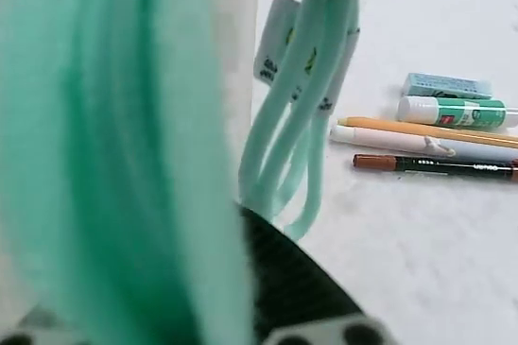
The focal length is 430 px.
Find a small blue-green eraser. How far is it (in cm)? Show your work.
Pixel: (445, 86)
Edges: (405, 84), (489, 88)
Span in the image = √((489 − 405)² + (88 − 84)²) = 84 px
True span ≈ 6.0 cm
Distance = focal length × true span ÷ span in the image = 430 × 6.0 ÷ 84 = 30.7 cm
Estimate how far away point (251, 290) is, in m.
0.113
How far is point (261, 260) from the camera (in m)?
0.124
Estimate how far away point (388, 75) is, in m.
0.347
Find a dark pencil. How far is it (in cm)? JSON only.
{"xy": [451, 165], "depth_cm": 27.3}
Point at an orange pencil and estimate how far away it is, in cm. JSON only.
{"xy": [460, 135], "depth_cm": 28.8}
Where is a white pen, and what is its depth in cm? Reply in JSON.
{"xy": [378, 139], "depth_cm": 28.9}
